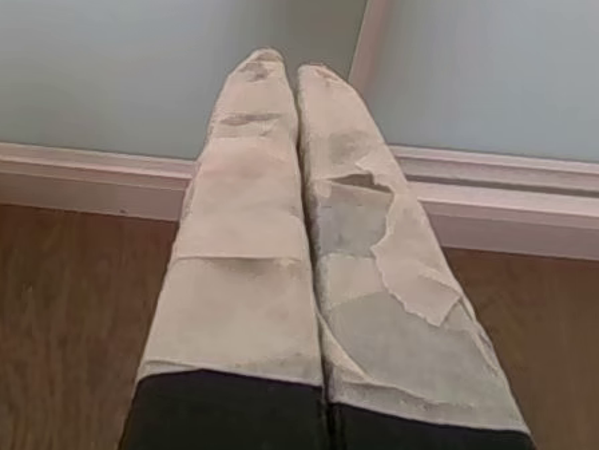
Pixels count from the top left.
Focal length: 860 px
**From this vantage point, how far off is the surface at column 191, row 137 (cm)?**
~77.7 cm

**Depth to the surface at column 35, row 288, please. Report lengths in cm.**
~80.0 cm

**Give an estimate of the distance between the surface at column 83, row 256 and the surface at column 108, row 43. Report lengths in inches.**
~9.5 in

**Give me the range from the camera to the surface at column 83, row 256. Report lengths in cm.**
~82.4 cm

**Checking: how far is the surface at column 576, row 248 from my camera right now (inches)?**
~35.1 in

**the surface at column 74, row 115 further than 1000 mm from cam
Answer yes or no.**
no

